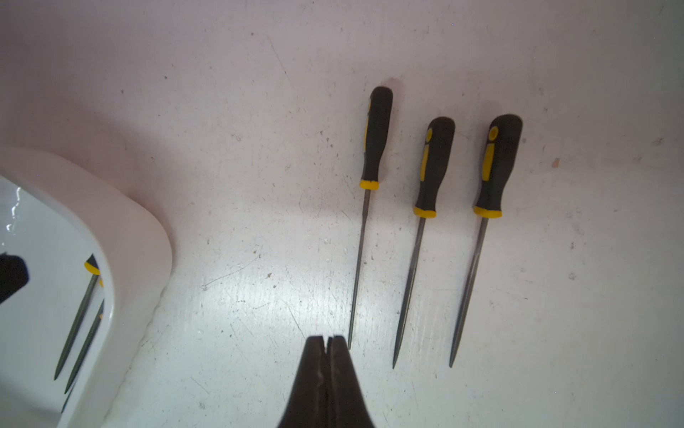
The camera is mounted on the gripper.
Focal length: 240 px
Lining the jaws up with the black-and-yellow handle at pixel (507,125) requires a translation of 109mm right and 67mm up.
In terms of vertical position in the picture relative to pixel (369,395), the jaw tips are further up.
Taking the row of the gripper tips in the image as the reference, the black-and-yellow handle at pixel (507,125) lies above it.
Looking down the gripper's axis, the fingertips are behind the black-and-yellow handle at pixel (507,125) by 95mm.
